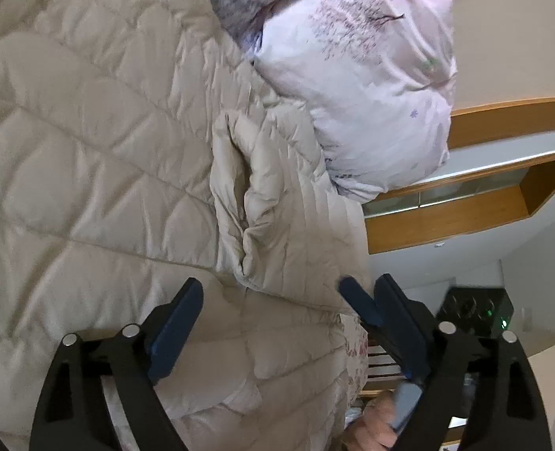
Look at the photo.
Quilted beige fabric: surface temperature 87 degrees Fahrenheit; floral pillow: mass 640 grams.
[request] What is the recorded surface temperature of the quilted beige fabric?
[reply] 87 degrees Fahrenheit.
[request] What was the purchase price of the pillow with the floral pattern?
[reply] The photo does not show what the pillow cost, so its price cannot be determined.
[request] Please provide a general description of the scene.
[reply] A beige quilted fabric covers most of the view, with a folded or bunched piece of beige fabric lying on it near the centre. A pale pillow with a floral pattern rests behind it, and wooden furniture resembling shelves stands to the right. Dark gripper fingers extend into the lower part of the view, and part of a hand is visible near the bottom.
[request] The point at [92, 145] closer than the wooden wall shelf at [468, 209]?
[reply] Yep
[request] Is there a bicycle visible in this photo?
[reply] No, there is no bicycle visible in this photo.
